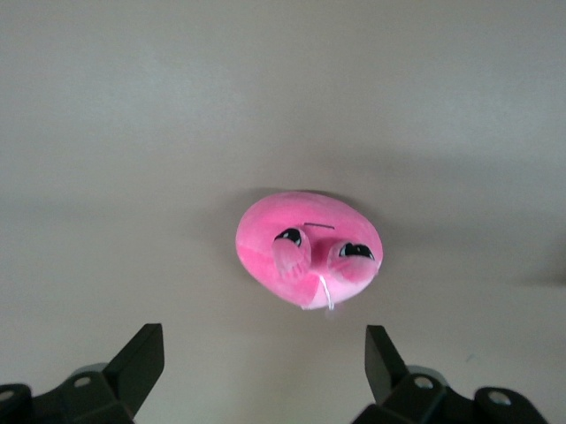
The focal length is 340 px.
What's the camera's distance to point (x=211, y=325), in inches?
About 22.5 in from the camera.

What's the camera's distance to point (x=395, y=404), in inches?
About 3.8 in from the camera.

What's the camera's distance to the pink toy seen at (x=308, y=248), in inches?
About 14.1 in from the camera.

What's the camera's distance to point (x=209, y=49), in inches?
About 18.2 in from the camera.

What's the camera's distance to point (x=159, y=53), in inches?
About 18.2 in from the camera.

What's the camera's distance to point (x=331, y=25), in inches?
About 17.9 in from the camera.

